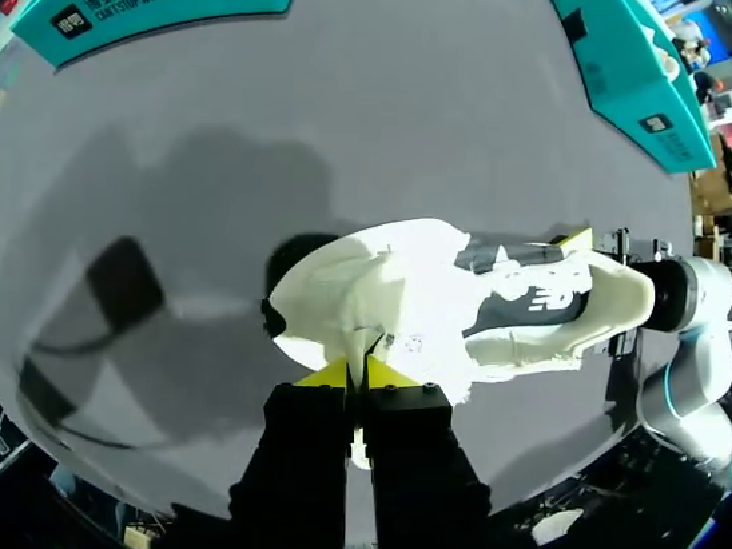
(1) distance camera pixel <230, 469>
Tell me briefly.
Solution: Roughly 0.211 m from the viewpoint.
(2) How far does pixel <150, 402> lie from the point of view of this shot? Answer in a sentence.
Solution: Its depth is about 0.191 m.
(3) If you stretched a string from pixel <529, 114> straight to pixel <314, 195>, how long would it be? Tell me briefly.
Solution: 0.241 m
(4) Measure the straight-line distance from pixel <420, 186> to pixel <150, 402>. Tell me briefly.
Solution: Around 0.319 m.
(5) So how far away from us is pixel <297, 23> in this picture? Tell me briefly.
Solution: About 0.180 m from the camera.
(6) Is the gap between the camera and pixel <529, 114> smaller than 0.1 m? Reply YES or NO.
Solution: NO
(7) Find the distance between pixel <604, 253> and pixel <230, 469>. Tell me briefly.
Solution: Estimated: 0.429 m.
